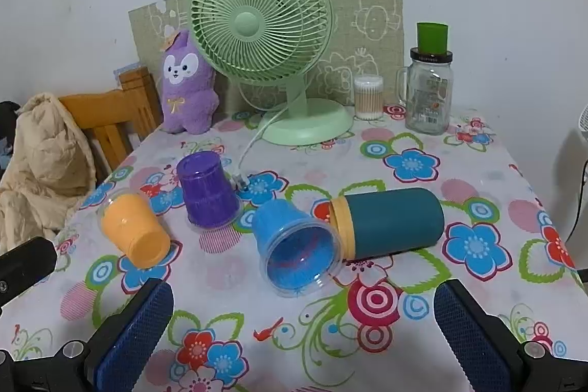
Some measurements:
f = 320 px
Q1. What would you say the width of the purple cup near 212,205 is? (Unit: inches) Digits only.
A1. 2.3

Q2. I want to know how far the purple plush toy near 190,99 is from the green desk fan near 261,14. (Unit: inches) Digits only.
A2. 10.8

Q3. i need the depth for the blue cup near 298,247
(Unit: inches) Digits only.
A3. 12.4

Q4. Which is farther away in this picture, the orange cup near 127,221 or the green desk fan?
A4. green desk fan

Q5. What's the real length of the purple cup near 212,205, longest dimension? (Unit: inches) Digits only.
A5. 3.6

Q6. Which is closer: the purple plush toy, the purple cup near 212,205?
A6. purple cup

